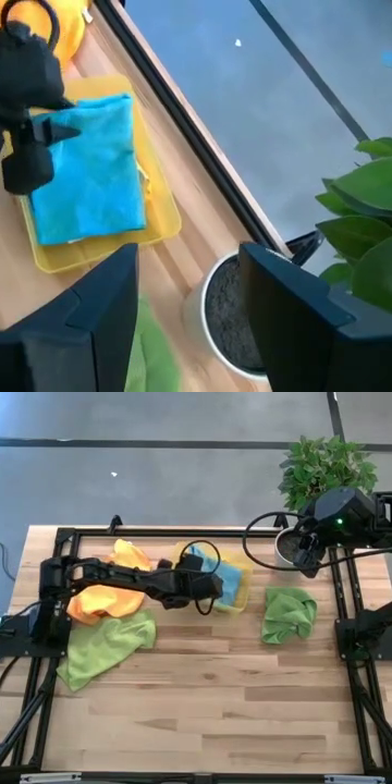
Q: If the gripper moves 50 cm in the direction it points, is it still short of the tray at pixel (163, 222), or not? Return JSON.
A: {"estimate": false}
